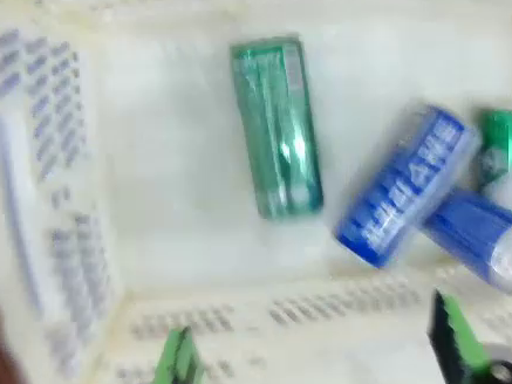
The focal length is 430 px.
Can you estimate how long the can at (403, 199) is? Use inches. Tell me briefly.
Roughly 5.1 in.

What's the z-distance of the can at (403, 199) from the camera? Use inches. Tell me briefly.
Depth: 12.2 in.

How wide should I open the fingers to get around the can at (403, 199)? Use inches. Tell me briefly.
Something like 2.2 in.

